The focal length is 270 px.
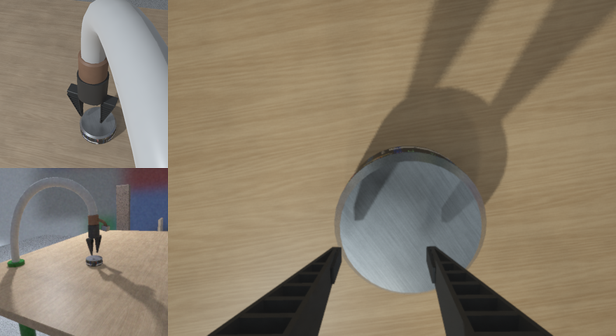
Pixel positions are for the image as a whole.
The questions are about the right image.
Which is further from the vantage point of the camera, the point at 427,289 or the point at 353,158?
the point at 353,158

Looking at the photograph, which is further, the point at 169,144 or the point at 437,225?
the point at 169,144

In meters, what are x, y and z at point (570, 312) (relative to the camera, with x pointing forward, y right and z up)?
(0.195, 0.130, -0.106)

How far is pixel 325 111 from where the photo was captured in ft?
0.546

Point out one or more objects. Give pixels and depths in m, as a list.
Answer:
- can (408,218): 0.143 m

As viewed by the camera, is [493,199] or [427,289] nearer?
[427,289]

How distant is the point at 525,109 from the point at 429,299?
146mm

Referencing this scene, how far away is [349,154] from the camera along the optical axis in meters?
0.172

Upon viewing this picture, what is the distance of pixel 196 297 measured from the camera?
7.68 inches

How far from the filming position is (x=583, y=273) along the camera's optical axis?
0.188 meters

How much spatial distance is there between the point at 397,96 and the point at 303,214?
0.327 ft

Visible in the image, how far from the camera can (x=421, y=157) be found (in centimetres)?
13.9

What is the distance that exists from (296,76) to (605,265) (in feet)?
0.795

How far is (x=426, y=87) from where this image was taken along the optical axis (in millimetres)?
163

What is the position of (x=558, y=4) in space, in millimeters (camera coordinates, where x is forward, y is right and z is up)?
(153, 95, 94)

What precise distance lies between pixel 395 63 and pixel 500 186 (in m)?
0.103

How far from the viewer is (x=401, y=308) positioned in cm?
19.5

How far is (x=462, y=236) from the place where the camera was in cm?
14.5
